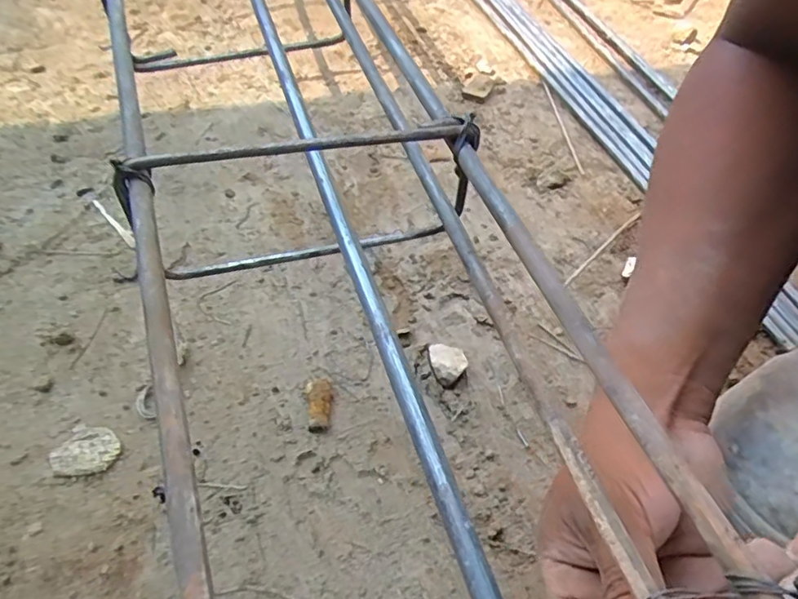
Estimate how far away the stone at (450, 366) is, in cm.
37.7
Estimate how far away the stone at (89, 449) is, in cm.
31.8
